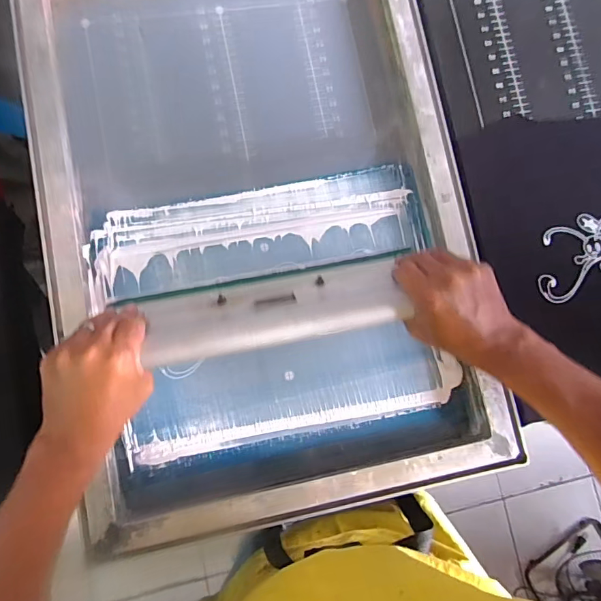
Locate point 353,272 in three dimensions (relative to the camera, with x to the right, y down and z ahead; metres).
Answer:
(0.056, -0.030, 0.476)

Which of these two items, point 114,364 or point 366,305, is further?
point 366,305

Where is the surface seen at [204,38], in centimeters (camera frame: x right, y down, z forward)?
(-11.7, -31.6, 53.2)

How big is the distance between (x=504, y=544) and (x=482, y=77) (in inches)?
50.75

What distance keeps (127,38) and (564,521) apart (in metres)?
1.580

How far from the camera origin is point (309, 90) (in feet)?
1.778

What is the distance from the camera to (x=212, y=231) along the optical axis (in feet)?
1.678

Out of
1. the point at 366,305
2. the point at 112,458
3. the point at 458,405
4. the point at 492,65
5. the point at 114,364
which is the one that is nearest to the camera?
the point at 114,364

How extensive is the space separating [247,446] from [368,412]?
0.139m

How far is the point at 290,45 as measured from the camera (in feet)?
1.783

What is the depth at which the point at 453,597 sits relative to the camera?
0.970 ft

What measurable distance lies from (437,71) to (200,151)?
317 mm

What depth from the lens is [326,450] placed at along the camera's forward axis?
0.495 m

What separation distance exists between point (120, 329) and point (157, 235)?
0.155 m

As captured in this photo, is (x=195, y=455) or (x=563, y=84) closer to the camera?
(x=195, y=455)

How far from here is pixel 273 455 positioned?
1.602 ft

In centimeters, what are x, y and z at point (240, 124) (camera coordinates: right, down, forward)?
(-7.1, -21.0, 52.7)

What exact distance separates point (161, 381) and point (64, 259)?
16.4 centimetres

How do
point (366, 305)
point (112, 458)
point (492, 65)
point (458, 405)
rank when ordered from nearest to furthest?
point (366, 305) → point (112, 458) → point (458, 405) → point (492, 65)

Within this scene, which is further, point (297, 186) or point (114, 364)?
point (297, 186)

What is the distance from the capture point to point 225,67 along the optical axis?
53.1 centimetres

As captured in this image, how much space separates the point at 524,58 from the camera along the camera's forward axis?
2.000ft

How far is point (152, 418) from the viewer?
479 mm
